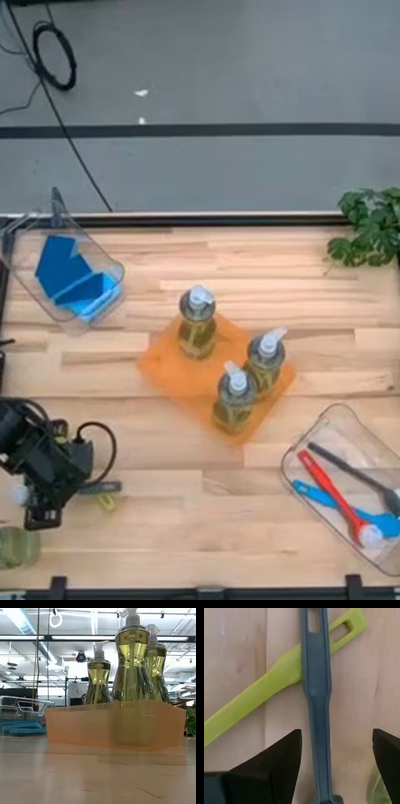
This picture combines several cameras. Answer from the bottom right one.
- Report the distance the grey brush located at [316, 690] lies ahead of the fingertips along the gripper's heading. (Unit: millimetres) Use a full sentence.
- The forward distance from the fingertips along the approach axis to the grey brush located at [316, 690] is 27 mm.
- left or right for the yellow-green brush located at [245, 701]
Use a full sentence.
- Aligning the TCP with the yellow-green brush located at [245, 701] requires a shift to the left.
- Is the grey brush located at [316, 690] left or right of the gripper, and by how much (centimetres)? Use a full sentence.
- The horizontal offset in the image from the tool tip to the grey brush located at [316, 690] is 1.4 cm to the left.
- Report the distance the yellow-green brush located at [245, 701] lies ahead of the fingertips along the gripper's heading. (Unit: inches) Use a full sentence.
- The approach-axis offset between the TCP and the yellow-green brush located at [245, 701] is 0.6 in.
